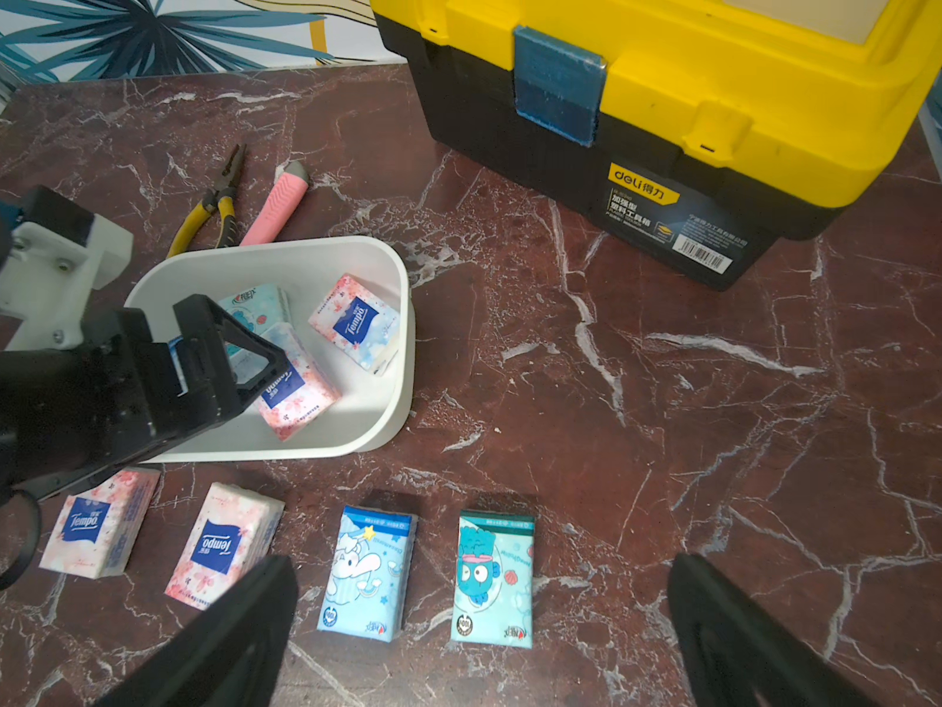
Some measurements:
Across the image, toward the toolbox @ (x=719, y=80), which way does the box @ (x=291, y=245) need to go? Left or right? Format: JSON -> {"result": "right"}
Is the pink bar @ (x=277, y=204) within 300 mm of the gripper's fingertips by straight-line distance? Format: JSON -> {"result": false}
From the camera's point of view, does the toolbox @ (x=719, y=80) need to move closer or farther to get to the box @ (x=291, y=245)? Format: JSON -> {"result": "farther"}
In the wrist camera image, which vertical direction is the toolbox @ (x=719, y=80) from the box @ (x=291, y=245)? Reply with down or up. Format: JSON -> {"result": "up"}
